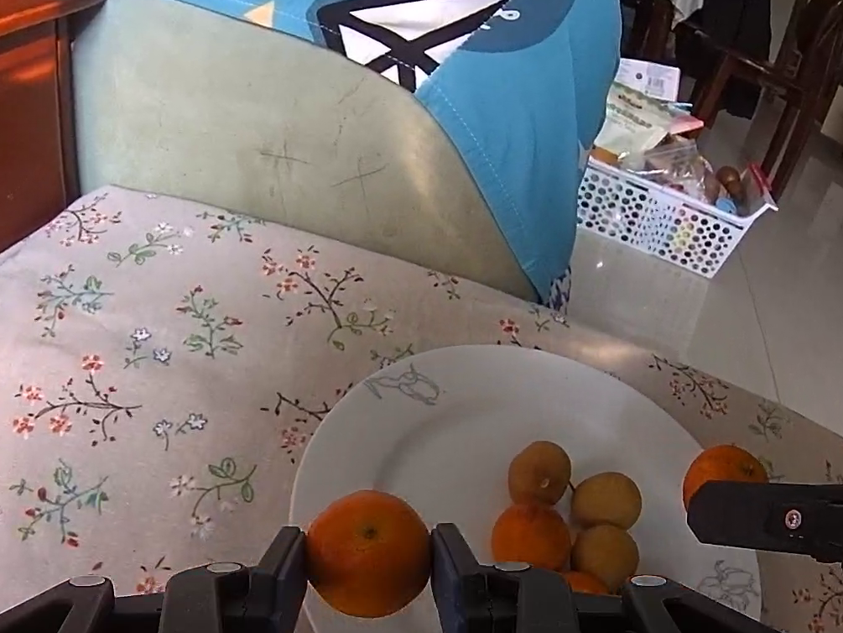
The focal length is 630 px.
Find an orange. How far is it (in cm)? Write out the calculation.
Position in the image: (369, 553)
Edge pixels: (363, 489), (374, 618)
Size in pixels = √((374 - 363)² + (618 - 489)²) = 129 px
True size ≈ 3.2 cm
Depth = focal length × true size / size in pixels = 630 × 3.2 / 129 = 15.6 cm
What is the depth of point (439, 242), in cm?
35.5
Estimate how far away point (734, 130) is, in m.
2.175
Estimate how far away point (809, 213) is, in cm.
177.7
